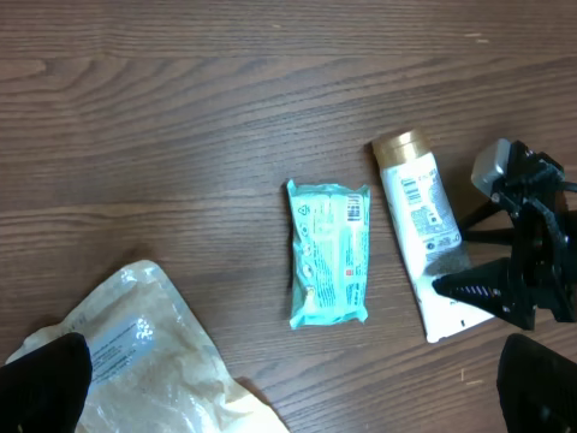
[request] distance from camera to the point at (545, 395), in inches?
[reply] roughly 2.9 in
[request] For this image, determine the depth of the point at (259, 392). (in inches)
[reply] roughly 14.4 in
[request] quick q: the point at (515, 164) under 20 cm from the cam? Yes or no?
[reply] no
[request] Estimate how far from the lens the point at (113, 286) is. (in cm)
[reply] roughly 32.5 cm
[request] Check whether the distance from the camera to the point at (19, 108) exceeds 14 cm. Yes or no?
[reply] yes
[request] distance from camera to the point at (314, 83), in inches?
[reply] roughly 14.5 in
